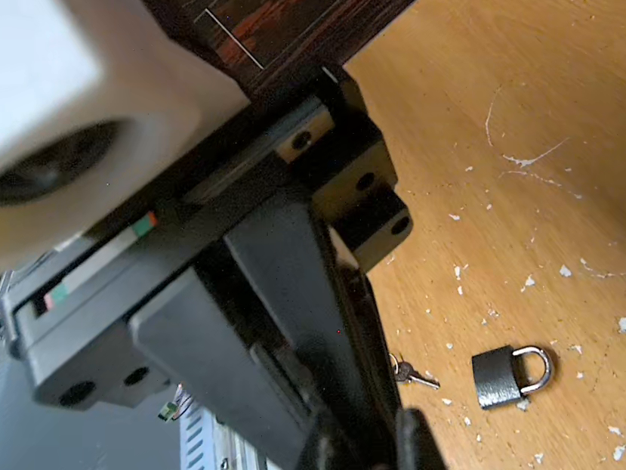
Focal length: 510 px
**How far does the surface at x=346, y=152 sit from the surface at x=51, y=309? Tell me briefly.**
Looks like 3.1 inches.

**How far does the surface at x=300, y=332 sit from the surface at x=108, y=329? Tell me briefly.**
Looks like 1.6 inches.

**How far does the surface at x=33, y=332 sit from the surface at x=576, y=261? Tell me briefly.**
Looks like 12.8 inches.

